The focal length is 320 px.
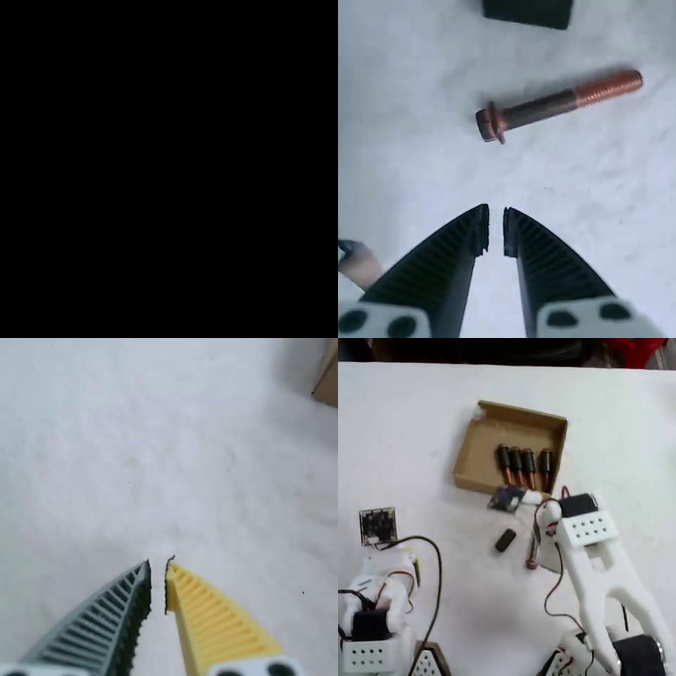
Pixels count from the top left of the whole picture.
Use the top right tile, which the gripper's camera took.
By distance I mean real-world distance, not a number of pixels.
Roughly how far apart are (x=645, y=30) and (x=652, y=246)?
11.6 centimetres

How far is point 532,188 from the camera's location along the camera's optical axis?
17.3cm

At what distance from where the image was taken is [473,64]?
147 millimetres

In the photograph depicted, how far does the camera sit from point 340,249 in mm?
193

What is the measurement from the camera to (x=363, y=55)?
0.484ft

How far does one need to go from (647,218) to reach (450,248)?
0.391 feet

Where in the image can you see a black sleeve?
[527, 10]

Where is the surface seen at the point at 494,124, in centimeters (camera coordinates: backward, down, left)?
(-14.8, -2.1, 0.6)

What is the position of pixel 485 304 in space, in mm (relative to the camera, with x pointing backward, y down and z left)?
(-209, 89, 14)

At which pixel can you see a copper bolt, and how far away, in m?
(556, 105), 0.148 m

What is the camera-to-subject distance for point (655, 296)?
19.6 cm

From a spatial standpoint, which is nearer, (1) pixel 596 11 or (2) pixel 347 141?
(1) pixel 596 11

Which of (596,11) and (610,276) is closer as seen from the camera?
(596,11)

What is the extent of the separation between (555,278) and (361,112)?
124 mm

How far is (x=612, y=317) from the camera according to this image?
0.245 ft

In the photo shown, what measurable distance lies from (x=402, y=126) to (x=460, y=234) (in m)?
0.076

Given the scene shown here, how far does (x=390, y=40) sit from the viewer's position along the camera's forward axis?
14.4cm

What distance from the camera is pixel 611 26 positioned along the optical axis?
13.8cm
